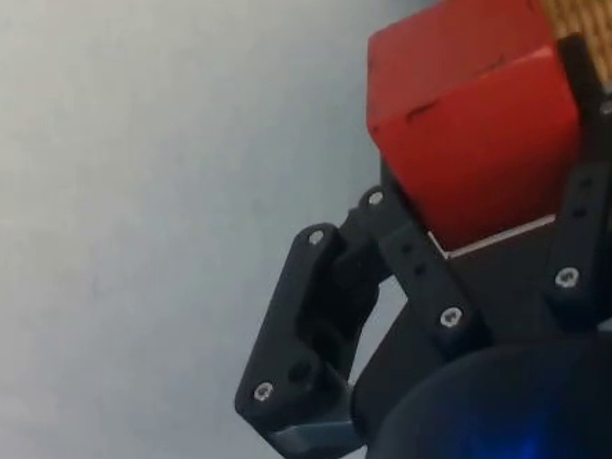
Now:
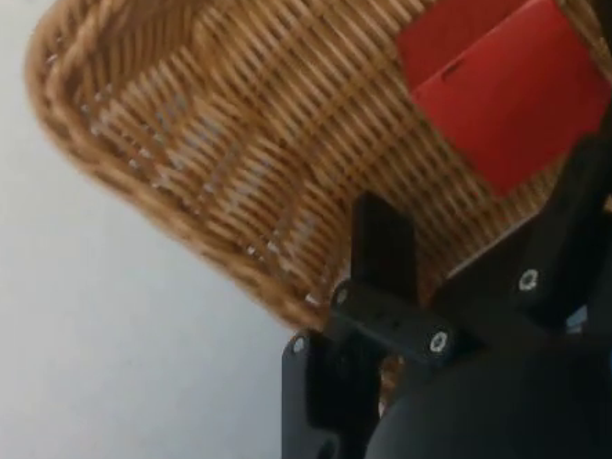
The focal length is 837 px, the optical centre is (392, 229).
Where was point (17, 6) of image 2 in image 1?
out of view
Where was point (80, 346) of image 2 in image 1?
[167, 17]
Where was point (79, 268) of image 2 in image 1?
out of view
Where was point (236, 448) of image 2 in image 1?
[271, 192]
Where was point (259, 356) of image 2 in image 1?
[343, 89]
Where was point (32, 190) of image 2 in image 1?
out of view
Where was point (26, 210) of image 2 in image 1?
out of view
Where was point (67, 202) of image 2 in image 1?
out of view
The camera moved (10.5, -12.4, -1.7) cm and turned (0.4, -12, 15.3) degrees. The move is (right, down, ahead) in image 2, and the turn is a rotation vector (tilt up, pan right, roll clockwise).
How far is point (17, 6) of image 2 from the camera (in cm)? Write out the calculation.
Match in image 1: out of view, so can't triangulate
Depth: about 30.0 cm
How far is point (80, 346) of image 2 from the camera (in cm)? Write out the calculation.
Match in image 1: (167, 17)
Lens distortion: small
Corrected for the turn = (167, 17) rotated by (-0.4, 12, -15.3) degrees = (301, 73)
Shift in y = 73 - 346 = -273 px
Pixels from centre = 73 - 229 = -156 px
Depth = (focal length * move down - pixels from centre * move ahead) / shift = (837 * (-12.4) - (-156) * (-1.7)) / (-273) = (-10378.8 - 265.2) / (-273) = -10644 / (-273) = 39.0 cm
